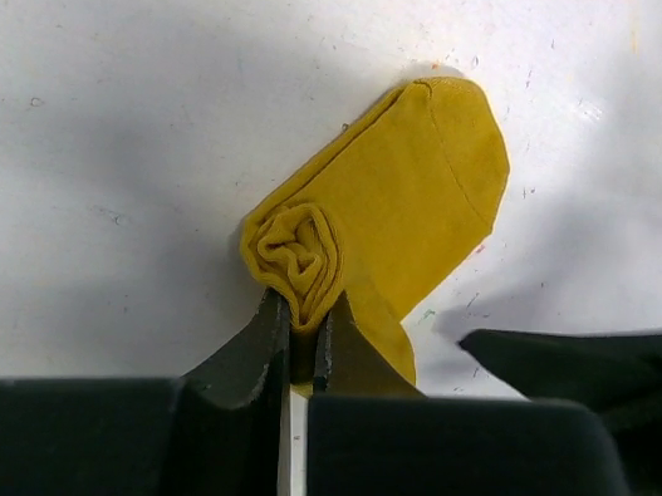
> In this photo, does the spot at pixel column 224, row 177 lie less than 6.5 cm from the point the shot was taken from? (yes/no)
no
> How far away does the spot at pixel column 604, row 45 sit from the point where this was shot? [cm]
around 23.2 cm
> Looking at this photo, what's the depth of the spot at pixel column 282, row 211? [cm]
around 15.2 cm
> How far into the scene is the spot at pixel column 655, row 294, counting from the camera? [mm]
around 400 mm
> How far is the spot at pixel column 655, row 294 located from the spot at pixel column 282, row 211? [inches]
around 14.9 in
